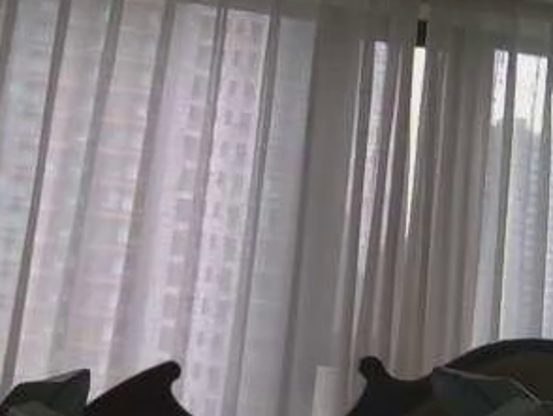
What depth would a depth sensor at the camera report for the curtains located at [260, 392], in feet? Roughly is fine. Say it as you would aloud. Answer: eight feet
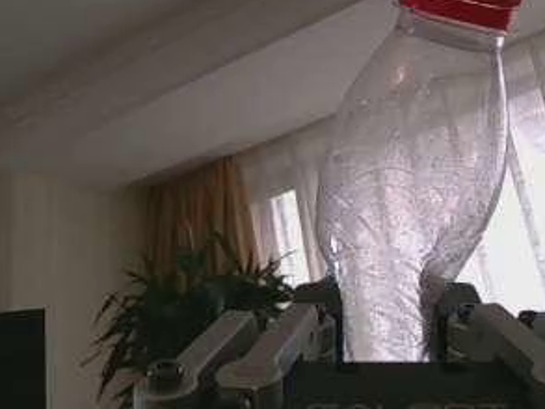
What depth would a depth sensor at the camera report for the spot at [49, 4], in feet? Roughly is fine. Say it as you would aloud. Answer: eight feet
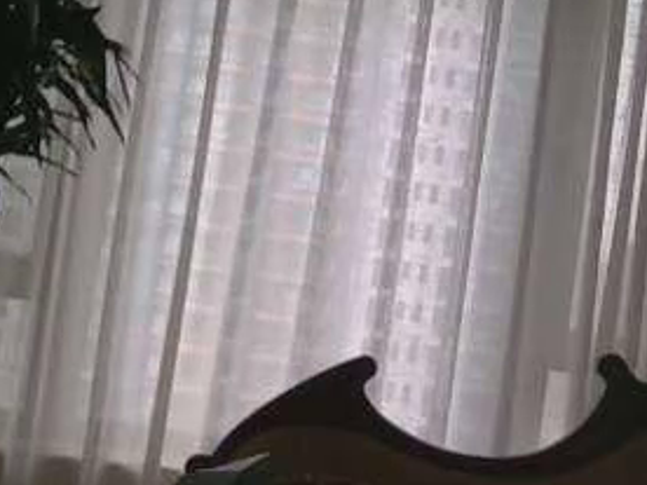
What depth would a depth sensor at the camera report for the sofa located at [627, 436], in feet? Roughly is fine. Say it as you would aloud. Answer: six feet
